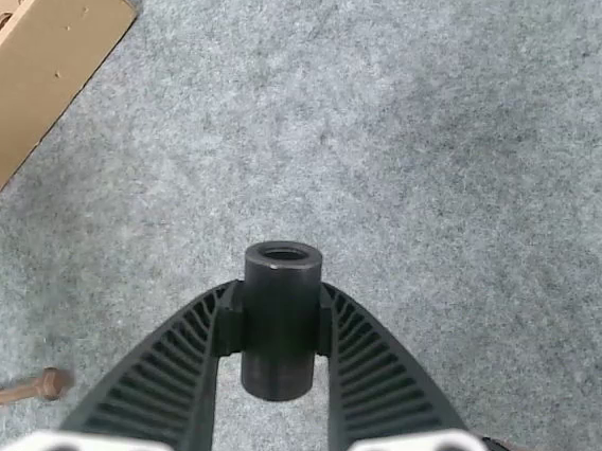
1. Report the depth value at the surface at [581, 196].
24.3 centimeters
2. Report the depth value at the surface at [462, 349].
24.9 centimeters
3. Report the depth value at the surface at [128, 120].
32.8 centimeters
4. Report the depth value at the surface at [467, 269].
25.4 centimeters
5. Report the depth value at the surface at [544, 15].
26.0 centimeters
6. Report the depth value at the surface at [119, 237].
31.7 centimeters
